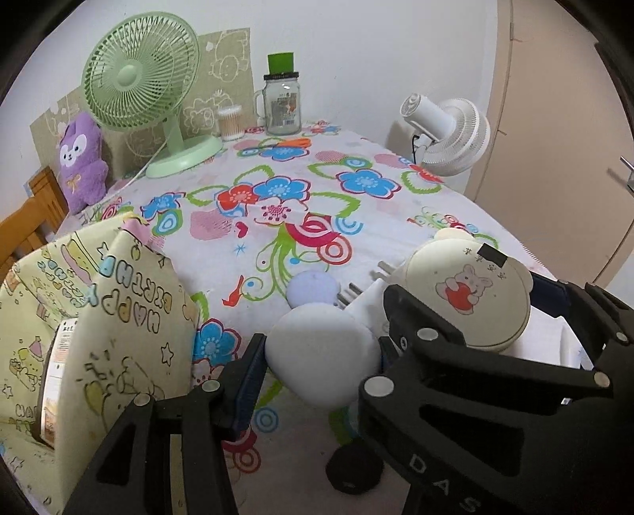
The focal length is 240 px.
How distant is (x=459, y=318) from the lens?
86 mm

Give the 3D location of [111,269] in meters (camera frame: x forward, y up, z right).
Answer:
(0.076, 0.003, -0.089)

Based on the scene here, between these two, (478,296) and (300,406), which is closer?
(478,296)

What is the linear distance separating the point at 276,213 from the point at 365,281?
0.12 metres

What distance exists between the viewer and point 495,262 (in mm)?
98

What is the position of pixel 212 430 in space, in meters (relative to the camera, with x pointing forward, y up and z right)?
(0.053, -0.043, -0.030)

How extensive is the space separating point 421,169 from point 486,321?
33.0 cm

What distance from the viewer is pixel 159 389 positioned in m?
0.09

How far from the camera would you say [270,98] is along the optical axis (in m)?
0.39

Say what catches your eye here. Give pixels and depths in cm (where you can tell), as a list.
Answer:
- green fan (138, 75)
- cream round case (468, 293): 9.2 cm
- yellow birthday gift bag (91, 317)

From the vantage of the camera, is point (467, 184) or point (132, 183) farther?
point (467, 184)

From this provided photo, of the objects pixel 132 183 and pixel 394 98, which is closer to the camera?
pixel 132 183

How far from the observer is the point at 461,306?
0.291 ft

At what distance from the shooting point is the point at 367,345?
96mm

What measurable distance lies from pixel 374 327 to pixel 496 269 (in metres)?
0.07

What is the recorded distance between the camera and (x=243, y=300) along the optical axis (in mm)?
180

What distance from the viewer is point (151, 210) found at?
0.28m

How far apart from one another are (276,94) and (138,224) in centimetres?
43.5
